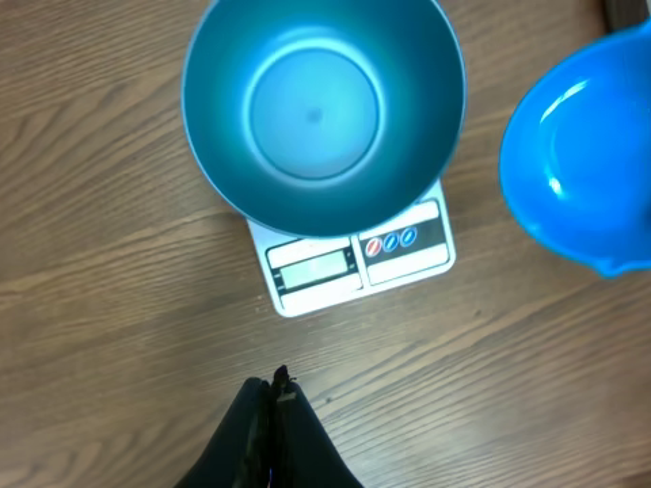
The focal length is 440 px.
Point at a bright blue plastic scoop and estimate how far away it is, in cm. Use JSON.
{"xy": [605, 147], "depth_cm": 18.1}
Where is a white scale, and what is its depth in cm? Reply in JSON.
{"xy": [322, 271], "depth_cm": 35.4}
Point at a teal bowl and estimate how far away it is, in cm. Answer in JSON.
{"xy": [324, 79], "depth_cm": 31.7}
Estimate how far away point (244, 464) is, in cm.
6.0
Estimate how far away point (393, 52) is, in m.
0.296
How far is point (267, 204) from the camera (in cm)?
29.2
